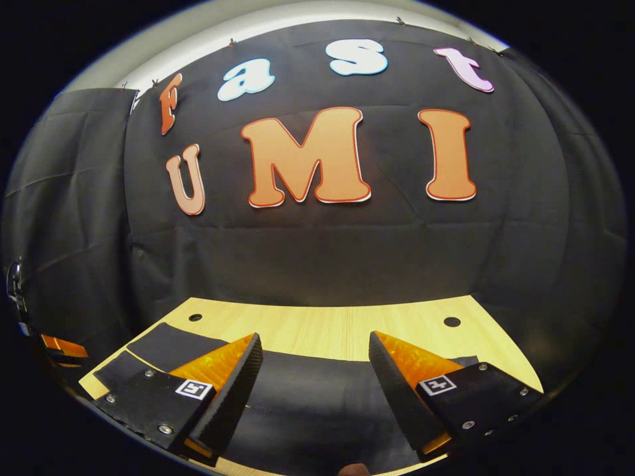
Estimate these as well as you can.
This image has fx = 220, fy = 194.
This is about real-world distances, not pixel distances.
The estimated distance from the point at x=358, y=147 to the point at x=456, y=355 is 62.6 cm.
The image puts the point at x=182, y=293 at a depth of 79.8 cm.
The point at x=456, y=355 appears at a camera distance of 34.1 cm.
